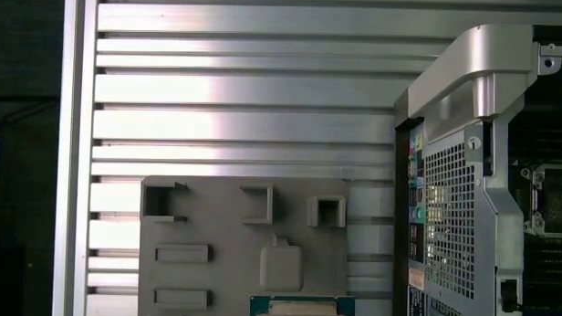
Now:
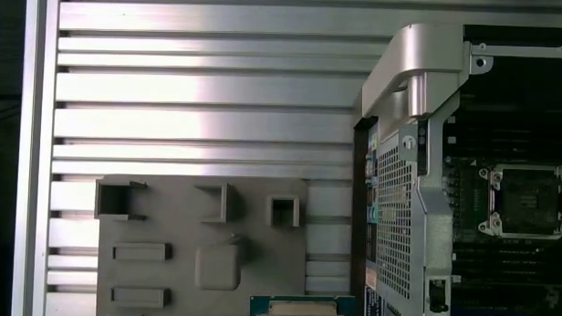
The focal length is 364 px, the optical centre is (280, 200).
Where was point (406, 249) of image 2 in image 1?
[468, 249]
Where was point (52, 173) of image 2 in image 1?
[91, 175]
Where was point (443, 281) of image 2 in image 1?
[515, 281]
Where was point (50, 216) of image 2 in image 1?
[90, 218]
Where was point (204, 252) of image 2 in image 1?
[270, 253]
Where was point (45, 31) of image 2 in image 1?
[83, 32]
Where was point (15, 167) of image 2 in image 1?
[28, 168]
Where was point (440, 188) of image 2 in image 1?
[506, 189]
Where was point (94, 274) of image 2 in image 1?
[135, 276]
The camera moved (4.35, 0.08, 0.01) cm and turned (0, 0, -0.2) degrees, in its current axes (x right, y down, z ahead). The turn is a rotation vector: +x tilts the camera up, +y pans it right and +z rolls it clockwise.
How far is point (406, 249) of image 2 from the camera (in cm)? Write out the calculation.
Match in image 1: (468, 249)
Lens distortion: small
Corrected for the turn = (468, 249) rotated by (0, 0, 0.2) degrees = (468, 250)
Shift in x = 468 - 406 = 62 px
Pixels from centre = 468 - 280 = 188 px
Depth = (focal length * move right - pixels from centre * move ahead) / shift = (364 * 4.35 - 188 * 0.01) / 62 = (1583.4 - 1.88) / 62 = 1581.52 / 62 = 25.5 cm
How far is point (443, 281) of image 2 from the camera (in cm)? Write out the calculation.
Match in image 1: (515, 281)
Lens distortion: small
Corrected for the turn = (515, 281) rotated by (0, 0, 0.2) degrees = (515, 282)
Shift in x = 515 - 443 = 72 px
Pixels from centre = 515 - 280 = 235 px
Depth = (focal length * move right - pixels from centre * move ahead) / shift = (364 * 4.35 - 235 * 0.01) / 72 = (1583.4 - 2.35) / 72 = 1581.05 / 72 = 22.0 cm
